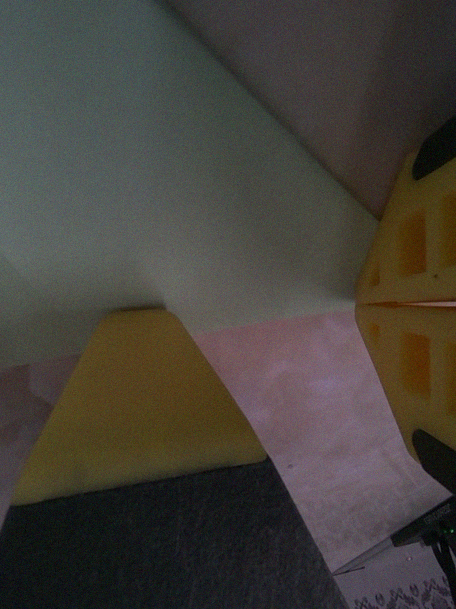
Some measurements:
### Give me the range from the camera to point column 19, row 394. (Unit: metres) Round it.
0.10

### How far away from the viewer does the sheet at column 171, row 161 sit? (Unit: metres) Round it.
0.06

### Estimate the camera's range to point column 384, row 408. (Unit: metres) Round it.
0.15

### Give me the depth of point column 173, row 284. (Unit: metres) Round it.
0.08

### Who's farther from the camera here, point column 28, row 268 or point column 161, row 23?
point column 28, row 268

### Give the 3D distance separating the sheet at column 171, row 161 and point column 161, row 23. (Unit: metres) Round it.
0.02

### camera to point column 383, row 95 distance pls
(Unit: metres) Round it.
0.06

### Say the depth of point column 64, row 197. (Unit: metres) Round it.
0.06

